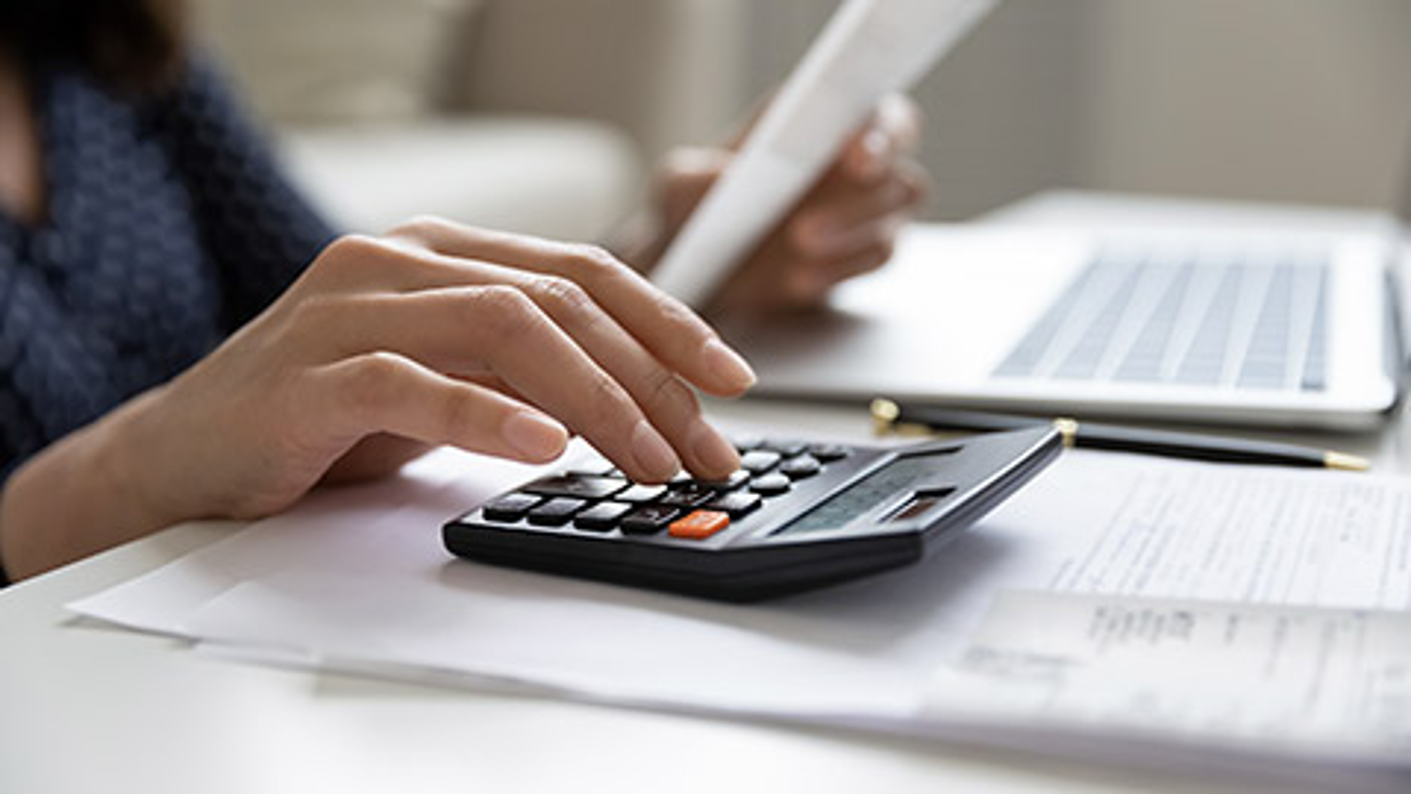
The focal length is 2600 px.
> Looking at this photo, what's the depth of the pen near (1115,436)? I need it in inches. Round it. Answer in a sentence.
The distance from the camera to the pen near (1115,436) is 29 inches.
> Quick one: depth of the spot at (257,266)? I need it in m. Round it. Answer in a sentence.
The distance between the lens and the spot at (257,266) is 1.20 meters.
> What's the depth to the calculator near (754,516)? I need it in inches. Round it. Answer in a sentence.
From where the picture was taken, the calculator near (754,516) is about 24 inches away.
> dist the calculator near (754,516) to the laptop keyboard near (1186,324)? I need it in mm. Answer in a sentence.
The Euclidean distance from the calculator near (754,516) to the laptop keyboard near (1186,324) measures 301 millimeters.
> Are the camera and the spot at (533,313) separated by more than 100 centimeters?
nope
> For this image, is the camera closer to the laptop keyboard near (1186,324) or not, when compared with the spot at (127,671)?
nope
